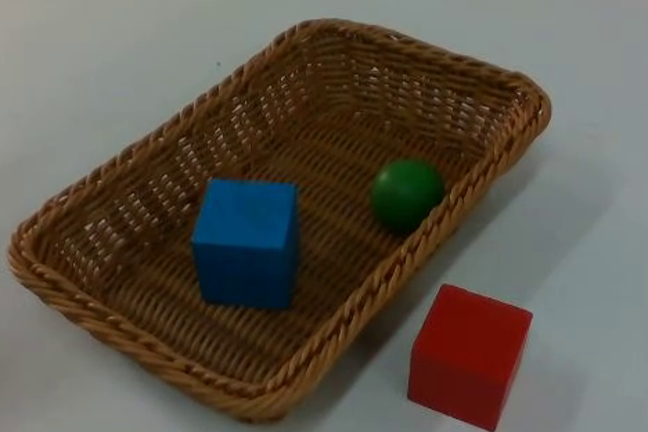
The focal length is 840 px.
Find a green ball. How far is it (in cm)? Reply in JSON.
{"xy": [409, 186], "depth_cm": 48.8}
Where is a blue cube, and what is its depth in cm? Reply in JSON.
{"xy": [245, 238], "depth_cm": 44.5}
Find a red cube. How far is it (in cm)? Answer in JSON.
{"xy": [470, 342], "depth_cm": 42.1}
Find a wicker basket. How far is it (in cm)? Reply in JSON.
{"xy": [344, 97], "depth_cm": 59.9}
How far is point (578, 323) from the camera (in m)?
0.489
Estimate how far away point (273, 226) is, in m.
0.451
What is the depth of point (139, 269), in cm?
50.9
